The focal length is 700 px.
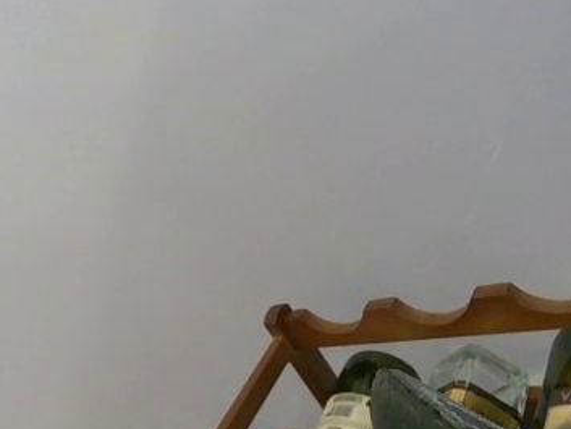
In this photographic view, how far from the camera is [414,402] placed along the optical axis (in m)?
0.126

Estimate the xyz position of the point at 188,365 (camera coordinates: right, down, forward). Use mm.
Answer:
(-118, 182, 828)

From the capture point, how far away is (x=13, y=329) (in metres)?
0.798

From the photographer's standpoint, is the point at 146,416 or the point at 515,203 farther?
the point at 146,416

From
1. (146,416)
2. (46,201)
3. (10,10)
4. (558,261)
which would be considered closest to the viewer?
(10,10)

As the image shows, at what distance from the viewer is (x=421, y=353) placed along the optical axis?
74.6 centimetres

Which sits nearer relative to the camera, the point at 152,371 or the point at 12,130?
the point at 12,130

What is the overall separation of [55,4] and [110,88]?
0.303ft

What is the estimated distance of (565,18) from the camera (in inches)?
27.30

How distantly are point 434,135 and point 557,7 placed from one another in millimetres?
150

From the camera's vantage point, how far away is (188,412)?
856mm

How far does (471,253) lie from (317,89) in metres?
0.247

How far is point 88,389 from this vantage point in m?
0.837

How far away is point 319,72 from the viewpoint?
700 mm

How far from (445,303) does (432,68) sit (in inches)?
10.30

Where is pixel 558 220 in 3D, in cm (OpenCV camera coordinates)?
(27.8, 1.0, 77.5)

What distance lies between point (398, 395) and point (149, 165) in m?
0.623

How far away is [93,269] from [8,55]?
9.66 inches

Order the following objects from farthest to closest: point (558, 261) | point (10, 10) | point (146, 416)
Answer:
point (146, 416), point (558, 261), point (10, 10)

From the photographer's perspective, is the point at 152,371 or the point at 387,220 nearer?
the point at 387,220

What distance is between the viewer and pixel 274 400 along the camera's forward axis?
0.861 m

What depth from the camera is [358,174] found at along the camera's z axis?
746 millimetres

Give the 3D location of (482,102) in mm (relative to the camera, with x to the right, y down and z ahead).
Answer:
(185, -105, 721)
